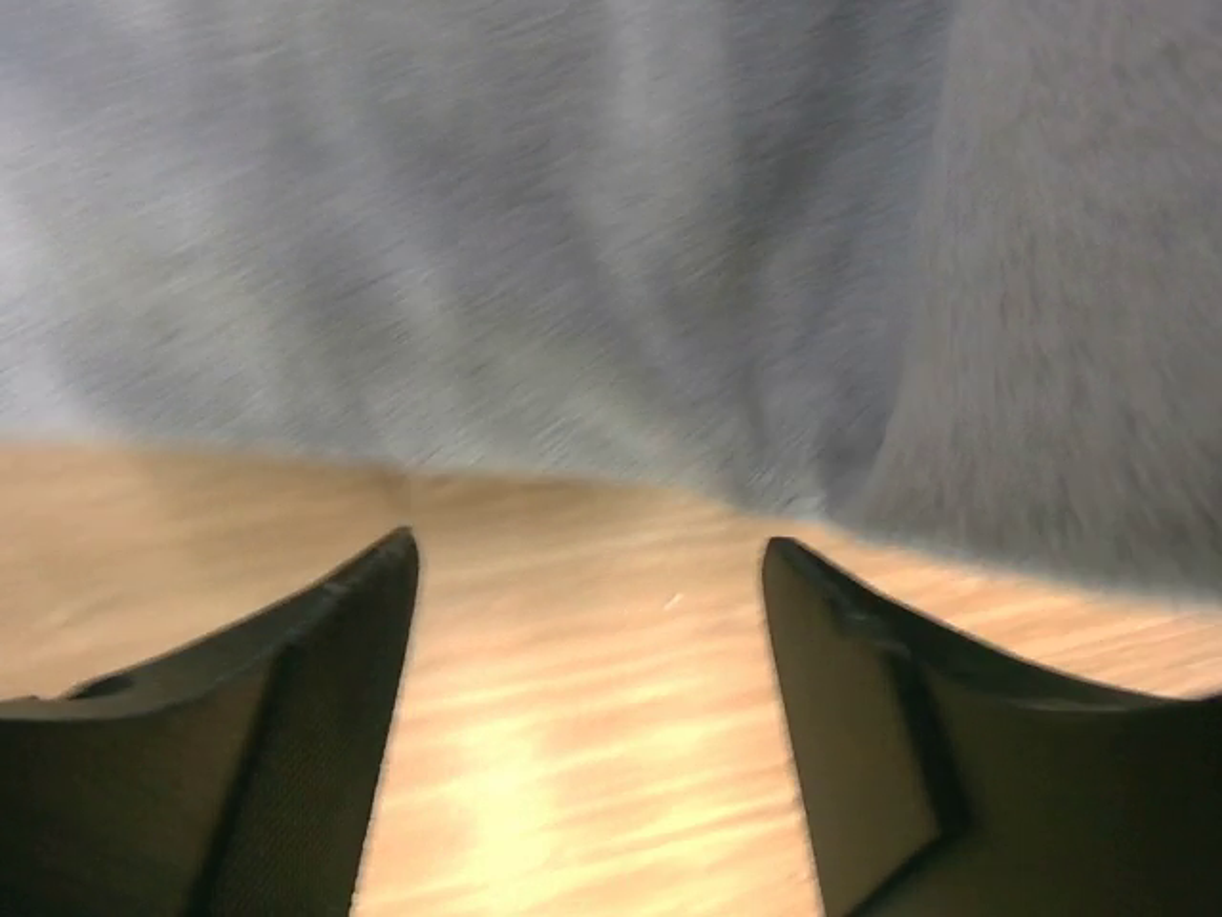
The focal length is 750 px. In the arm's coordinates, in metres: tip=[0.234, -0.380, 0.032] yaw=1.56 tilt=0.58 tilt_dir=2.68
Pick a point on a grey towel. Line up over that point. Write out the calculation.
Grey towel: pixel (867, 266)
Spot straight below the gripper: (570, 513)
Gap right in the picture ≈ 0.066 m
Gap up in the picture ≈ 0.053 m
Picture right, in the arm's axes = (cos(yaw), sin(yaw)) = (cos(1.56), sin(1.56)) = (0.011, 1.000)
Picture up, in the arm's axes = (-sin(yaw), cos(yaw)) = (-1.000, 0.011)
Move = gap right × picture right + gap up × picture up = 0.066 × (0.011, 1.000) + 0.053 × (-1.000, 0.011) = (-0.052, 0.067) m
Goal = tip + move = (0.234, -0.380) + (-0.052, 0.067) = (0.182, -0.313) m
Distance to move = √((-0.052)² + 0.067²) = 0.085 m
Lined up to begin with (within 0.02 m)? 0.085 ≥ 0.02, so no
